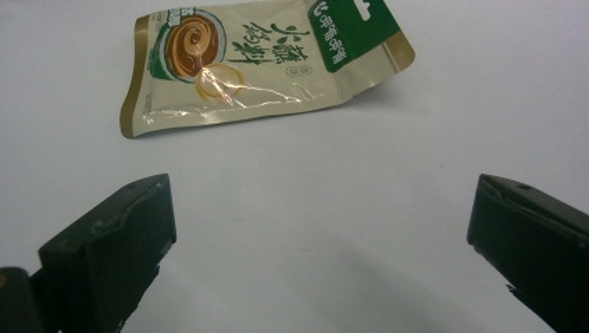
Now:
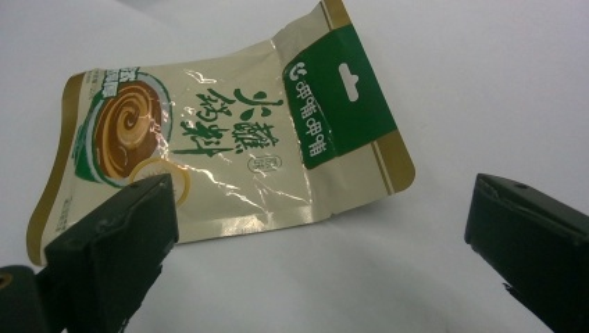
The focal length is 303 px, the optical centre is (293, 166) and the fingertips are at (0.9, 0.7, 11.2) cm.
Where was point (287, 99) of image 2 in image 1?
[312, 30]
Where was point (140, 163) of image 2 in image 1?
[205, 66]
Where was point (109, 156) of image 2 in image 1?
[179, 63]
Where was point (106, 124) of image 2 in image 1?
[174, 43]
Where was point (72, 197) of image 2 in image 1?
[153, 92]
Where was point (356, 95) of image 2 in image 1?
[368, 15]
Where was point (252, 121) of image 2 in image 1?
[286, 44]
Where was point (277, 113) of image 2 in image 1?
[305, 39]
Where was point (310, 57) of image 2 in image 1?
out of view
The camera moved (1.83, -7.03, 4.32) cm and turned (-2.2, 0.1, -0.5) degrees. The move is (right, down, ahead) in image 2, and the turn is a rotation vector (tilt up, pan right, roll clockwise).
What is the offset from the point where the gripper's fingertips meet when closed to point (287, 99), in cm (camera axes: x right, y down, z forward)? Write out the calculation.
In image 1: (312, 30)
Lens distortion: small
Corrected for the turn = (312, 30) rotated by (2.2, -0.1, 0.5) degrees = (313, 16)
Shift in y = 16 - 99 = -83 px
Pixels from centre = 16 - 166 = -150 px
Depth = (focal length · move down - pixels from centre · move ahead) / shift = (303 · (-7.03) - (-150) · 4.32) / (-83) = (-2130.09 - (-648)) / (-83) = -1482.09 / (-83) = 17.9 cm
Right of the camera = (x - centre x) · depth / focal length = (287 - 293) · 17.9 / 303 = -0.4 cm
Down from the camera = (y - centre y) · depth / focal length = (99 - 166) · 17.9 / 303 = -4.0 cm
Offset = (right, down, depth) - fingertips = (-0.4, -4.0, 17.9) - (0.9, 0.7, 11.2) = (-1.3, -4.7, 6.7) cm
Between the fingers? no
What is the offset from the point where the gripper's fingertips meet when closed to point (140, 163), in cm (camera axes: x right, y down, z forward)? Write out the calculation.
In image 1: (205, 66)
Lens distortion: small
Corrected for the turn = (205, 66) rotated by (2.2, -0.1, 0.5) degrees = (204, 52)
Shift in y = 52 - 163 = -111 px
Pixels from centre = 52 - 166 = -114 px
Depth = (focal length · move down - pixels from centre · move ahead) / shift = (303 · (-7.03) - (-114) · 4.32) / (-111) = (-2130.09 - (-492.48)) / (-111) = -1637.61 / (-111) = 14.8 cm
Right of the camera = (x - centre x) · depth / focal length = (140 - 293) · 14.8 / 303 = -7.5 cm
Down from the camera = (y - centre y) · depth / focal length = (163 - 166) · 14.8 / 303 = -0.1 cm
Offset = (right, down, depth) - fingertips = (-7.5, -0.1, 14.8) - (0.9, 0.7, 11.2) = (-8.4, -0.8, 3.6) cm
Between the fingers? no
